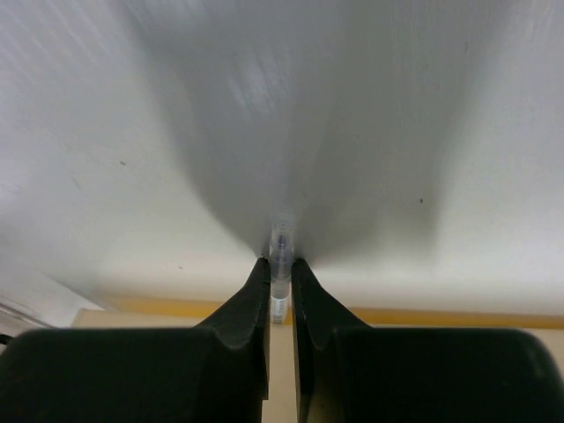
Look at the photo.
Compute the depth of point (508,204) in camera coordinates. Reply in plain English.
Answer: Point (508,204) is at a depth of 97 millimeters.
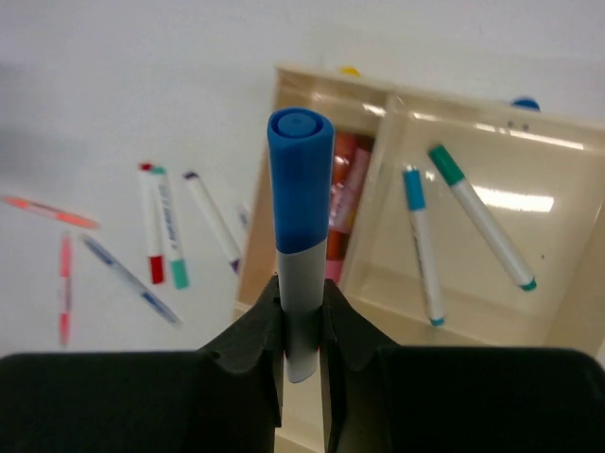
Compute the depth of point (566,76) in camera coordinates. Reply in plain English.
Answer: Point (566,76) is at a depth of 241 millimeters.
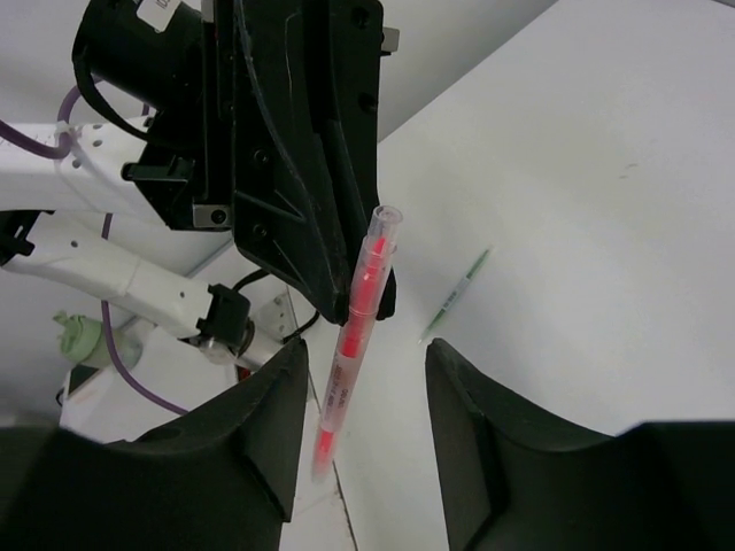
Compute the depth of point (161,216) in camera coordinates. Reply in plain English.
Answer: Point (161,216) is at a depth of 320 millimeters.
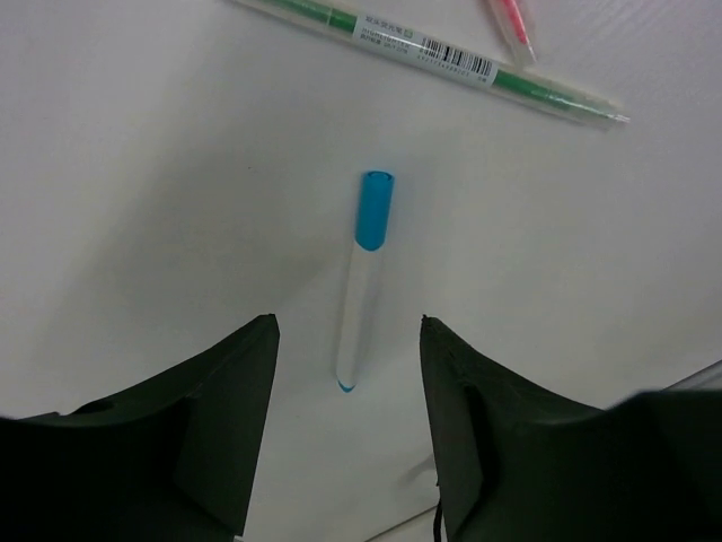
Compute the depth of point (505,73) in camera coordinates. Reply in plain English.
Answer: Point (505,73) is at a depth of 149 millimeters.
